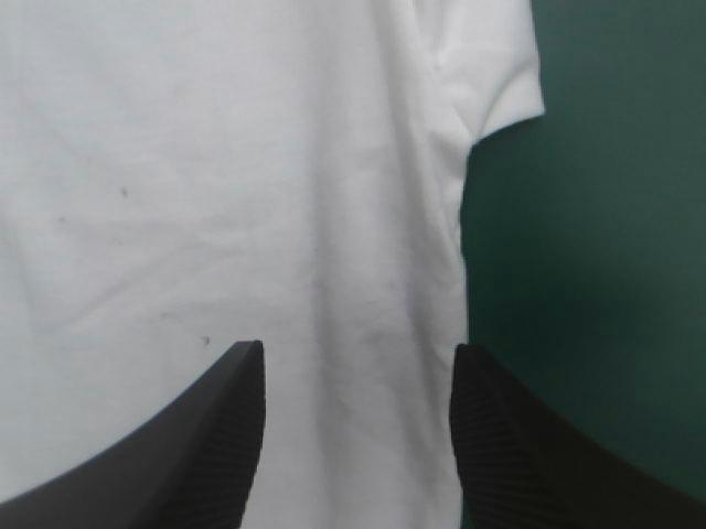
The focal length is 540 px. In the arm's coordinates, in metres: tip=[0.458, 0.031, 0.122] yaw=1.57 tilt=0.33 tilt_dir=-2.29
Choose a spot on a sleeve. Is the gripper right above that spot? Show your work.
Sleeve: at (495, 76)
Spot straight below the gripper: (386, 334)
Offset right in the picture: about 0.026 m
Offset up in the picture: about 0.071 m
Picture right, in the arm's axes = (cos(yaw), sin(yaw)) = (cos(1.57), sin(1.57)) = (0.001, 1.000)
Picture up, in the arm's axes = (-sin(yaw), cos(yaw)) = (-1.000, 0.001)
Move = offset right * picture right + offset up * picture up = 0.026 * (0.001, 1.000) + 0.071 * (-1.000, 0.001) = (-0.071, 0.026) m
Goal = tip + move = (0.458, 0.031) + (-0.071, 0.026) = (0.387, 0.057) m
Length of the move = sqrt((-0.071)^2 + 0.026^2) = 0.076 m
Lined up (within 0.02 m)? 0.076 >= 0.02, so no
